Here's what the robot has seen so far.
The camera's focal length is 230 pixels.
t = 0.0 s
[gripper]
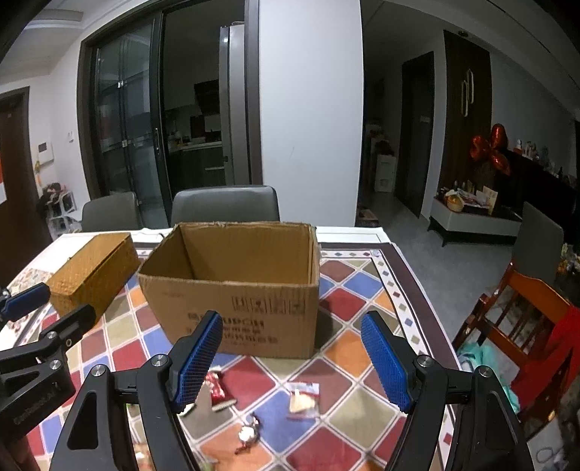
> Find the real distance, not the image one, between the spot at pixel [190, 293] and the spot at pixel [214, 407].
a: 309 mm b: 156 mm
b
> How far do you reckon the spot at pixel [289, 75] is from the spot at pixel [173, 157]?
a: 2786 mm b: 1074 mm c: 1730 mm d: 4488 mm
a
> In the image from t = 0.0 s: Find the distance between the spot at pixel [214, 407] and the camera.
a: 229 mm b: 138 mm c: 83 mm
a
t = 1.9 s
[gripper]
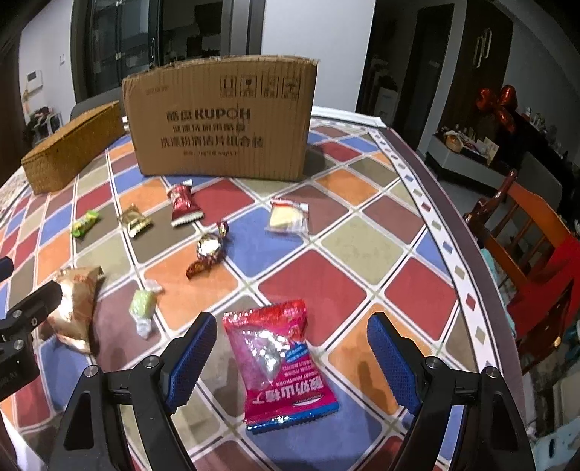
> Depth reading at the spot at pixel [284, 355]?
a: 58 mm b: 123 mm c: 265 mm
b
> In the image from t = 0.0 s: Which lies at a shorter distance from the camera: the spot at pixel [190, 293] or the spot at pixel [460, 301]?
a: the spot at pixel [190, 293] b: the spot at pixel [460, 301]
a
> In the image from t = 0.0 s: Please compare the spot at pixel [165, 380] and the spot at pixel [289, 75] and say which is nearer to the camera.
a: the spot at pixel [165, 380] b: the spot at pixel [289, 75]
a
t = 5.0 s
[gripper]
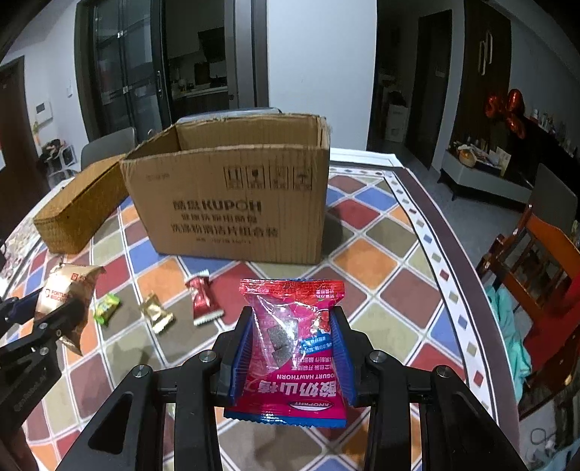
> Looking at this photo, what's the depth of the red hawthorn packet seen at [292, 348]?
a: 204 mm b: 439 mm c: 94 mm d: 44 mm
c
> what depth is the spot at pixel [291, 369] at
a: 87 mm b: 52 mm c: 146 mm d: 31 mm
a
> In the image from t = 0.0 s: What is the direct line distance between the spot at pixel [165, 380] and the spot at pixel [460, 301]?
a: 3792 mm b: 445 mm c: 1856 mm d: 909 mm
c
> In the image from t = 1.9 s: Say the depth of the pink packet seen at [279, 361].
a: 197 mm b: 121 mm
b
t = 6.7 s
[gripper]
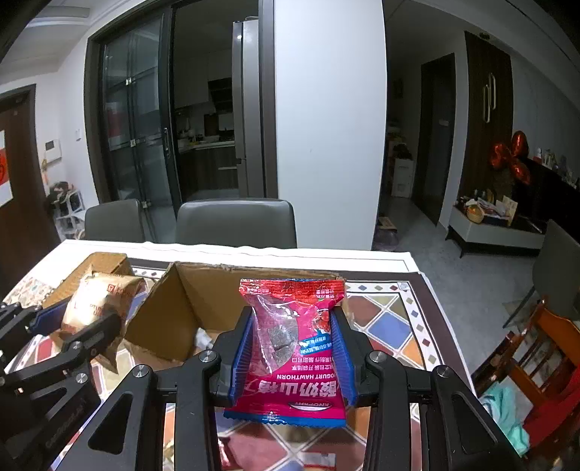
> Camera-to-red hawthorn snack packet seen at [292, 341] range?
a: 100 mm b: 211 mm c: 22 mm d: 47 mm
a
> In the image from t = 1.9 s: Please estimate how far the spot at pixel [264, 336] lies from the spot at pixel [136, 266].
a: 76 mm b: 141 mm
b
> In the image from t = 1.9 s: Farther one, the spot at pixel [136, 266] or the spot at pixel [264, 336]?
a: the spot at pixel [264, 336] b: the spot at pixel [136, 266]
b
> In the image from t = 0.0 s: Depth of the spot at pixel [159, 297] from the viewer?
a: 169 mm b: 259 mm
b
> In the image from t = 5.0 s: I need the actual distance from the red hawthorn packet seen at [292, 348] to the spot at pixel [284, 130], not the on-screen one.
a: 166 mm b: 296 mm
b
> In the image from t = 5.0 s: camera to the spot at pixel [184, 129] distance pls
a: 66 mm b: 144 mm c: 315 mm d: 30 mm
c
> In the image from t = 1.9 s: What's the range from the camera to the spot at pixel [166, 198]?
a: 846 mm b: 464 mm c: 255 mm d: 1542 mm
c
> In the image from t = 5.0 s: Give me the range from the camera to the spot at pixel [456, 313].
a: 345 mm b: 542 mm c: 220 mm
c
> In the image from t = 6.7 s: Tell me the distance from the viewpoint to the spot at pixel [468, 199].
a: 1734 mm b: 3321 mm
a
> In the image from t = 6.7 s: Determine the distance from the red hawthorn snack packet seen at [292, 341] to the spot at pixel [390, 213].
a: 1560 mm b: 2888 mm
b
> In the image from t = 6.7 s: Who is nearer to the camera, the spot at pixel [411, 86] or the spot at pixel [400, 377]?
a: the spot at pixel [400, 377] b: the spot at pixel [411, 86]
a
